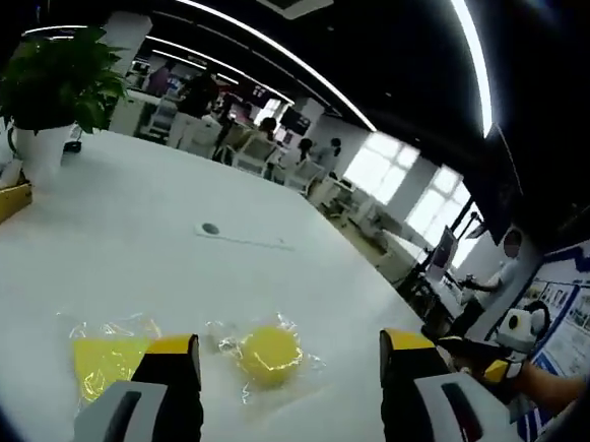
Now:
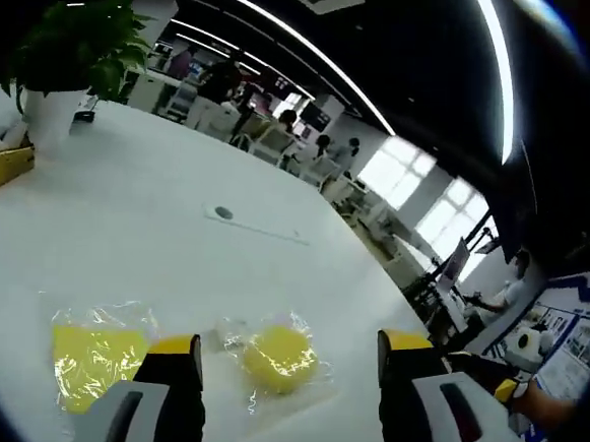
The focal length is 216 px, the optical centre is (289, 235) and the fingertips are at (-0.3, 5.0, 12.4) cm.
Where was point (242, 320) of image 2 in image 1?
[233, 323]
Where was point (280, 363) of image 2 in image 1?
[270, 359]
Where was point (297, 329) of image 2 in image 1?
[283, 328]
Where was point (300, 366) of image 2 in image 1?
[289, 361]
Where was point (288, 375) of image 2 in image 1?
[279, 369]
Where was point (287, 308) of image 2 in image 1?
[274, 310]
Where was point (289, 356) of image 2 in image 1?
[278, 352]
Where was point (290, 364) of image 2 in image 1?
[280, 359]
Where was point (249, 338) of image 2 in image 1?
[241, 339]
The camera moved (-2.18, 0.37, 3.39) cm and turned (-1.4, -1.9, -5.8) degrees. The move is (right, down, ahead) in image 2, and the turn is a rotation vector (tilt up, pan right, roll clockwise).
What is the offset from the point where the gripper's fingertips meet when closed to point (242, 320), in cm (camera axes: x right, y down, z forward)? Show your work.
In image 1: (233, 323)
Lens distortion: small
Corrected for the turn = (233, 323) rotated by (1.4, 1.9, 5.8) degrees = (233, 311)
Shift in x = 233 - 242 = -9 px, too small to triangulate
Depth ~ 26.4 cm
Right of the camera ~ -6.1 cm
Down from the camera ~ 11.1 cm
Offset = (right, down, depth) - fingertips = (-6.1, 11.1, 26.4) - (-0.3, 5.0, 12.4) = (-5.8, 6.1, 14.0) cm
Between the fingers? no
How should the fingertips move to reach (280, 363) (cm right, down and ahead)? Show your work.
In image 1: (270, 359)
Lens distortion: too large to triangulate
Depth ~ 20.0 cm
Right of the camera ~ -0.9 cm
Down from the camera ~ 13.5 cm
Offset = (right, down, depth) - fingertips = (-0.9, 13.5, 20.0) - (-0.3, 5.0, 12.4) = (-0.6, 8.5, 7.6) cm
Between the fingers? no
